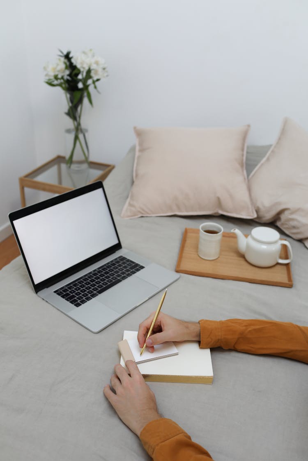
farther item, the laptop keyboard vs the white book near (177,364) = The laptop keyboard
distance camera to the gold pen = 1.5 m
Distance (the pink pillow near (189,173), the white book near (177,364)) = 0.8 m
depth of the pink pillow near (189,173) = 2.2 m
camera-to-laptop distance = 1.9 m
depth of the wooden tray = 1.9 m
